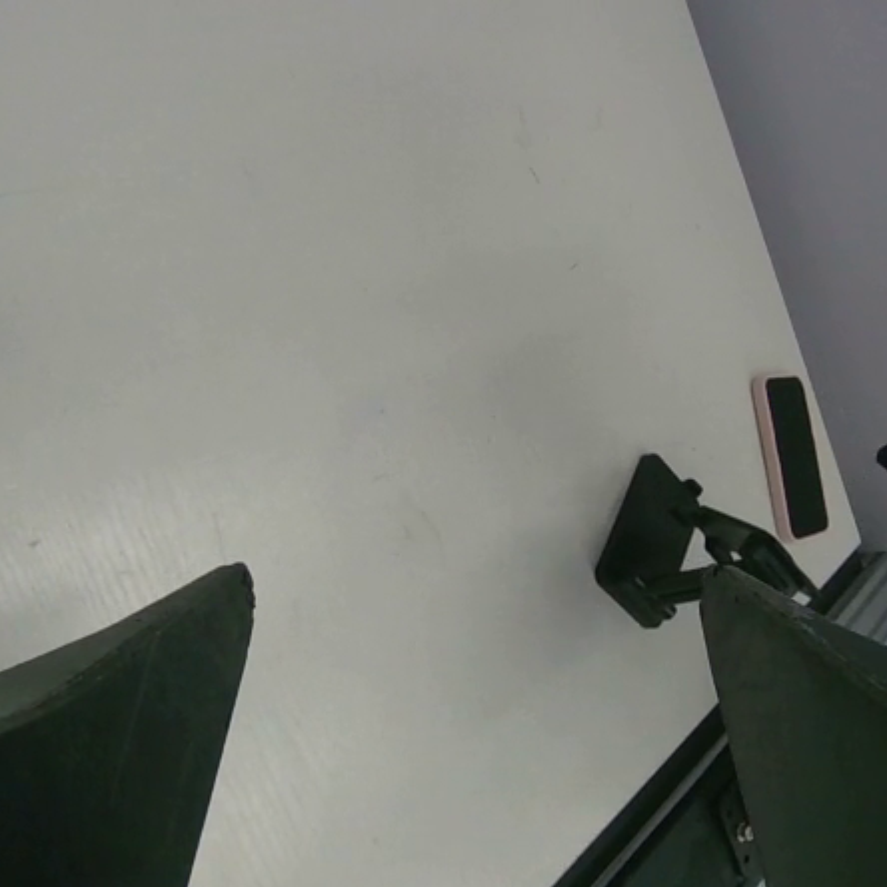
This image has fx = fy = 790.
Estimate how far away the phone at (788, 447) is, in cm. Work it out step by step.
Real size ~ 14.4 cm
Opposite edges: (776, 377), (804, 536)
Size in pixels = sqrt((804 - 776)**2 + (536 - 377)**2) = 161 px
Depth = focal length * real size / size in pixels = 790 * 14.4 / 161 = 70.7 cm
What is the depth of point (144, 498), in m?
0.35
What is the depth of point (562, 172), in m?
0.56
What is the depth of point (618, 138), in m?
0.61
